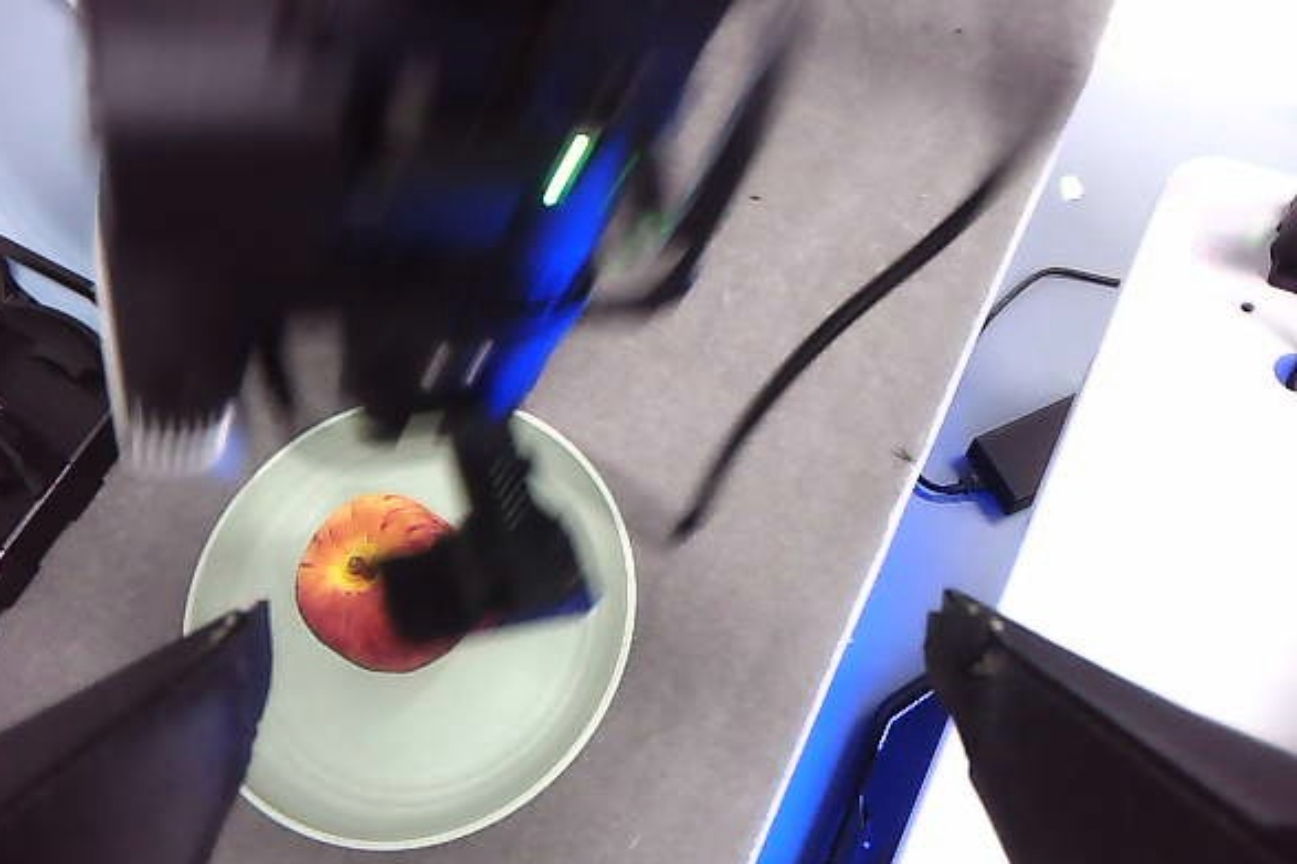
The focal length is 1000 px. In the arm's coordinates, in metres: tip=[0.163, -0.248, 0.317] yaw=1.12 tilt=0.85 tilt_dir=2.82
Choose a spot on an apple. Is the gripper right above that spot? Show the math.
Apple: pixel (341, 602)
Going straight down, the gripper lands at: (721, 844)
Offset right in the picture: about -0.144 m
Offset up in the picture: about 0.086 m
Picture right, in the arm's axes = (cos(yaw), sin(yaw)) = (cos(1.12), sin(1.12)) = (0.436, 0.900)
Picture up, in the arm's axes = (-sin(yaw), cos(yaw)) = (-0.900, 0.436)
Move = offset right * picture right + offset up * picture up = -0.144 * (0.436, 0.900) + 0.086 * (-0.900, 0.436) = (-0.140, -0.092) m
Target = tip + move = (0.163, -0.248) + (-0.140, -0.092) = (0.023, -0.340) m
Distance to move = sqrt((-0.140)^2 + (-0.092)^2) = 0.168 m
Lined up (within 0.02 m)? 0.168 >= 0.02, so no
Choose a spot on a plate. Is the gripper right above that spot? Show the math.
Plate: pixel (372, 761)
Going straight down, the gripper lands at: (721, 844)
Offset right in the picture: about -0.148 m
Offset up in the picture: about 0.035 m
Picture right, in the arm's axes = (cos(yaw), sin(yaw)) = (cos(1.12), sin(1.12)) = (0.436, 0.900)
Picture up, in the arm's axes = (-sin(yaw), cos(yaw)) = (-0.900, 0.436)
Move = offset right * picture right + offset up * picture up = -0.148 * (0.436, 0.900) + 0.035 * (-0.900, 0.436) = (-0.096, -0.118) m
Target = tip + move = (0.163, -0.248) + (-0.096, -0.118) = (0.067, -0.366) m
Distance to move = sqrt((-0.096)^2 + (-0.118)^2) = 0.152 m
Lined up (within 0.02 m)? 0.152 >= 0.02, so no
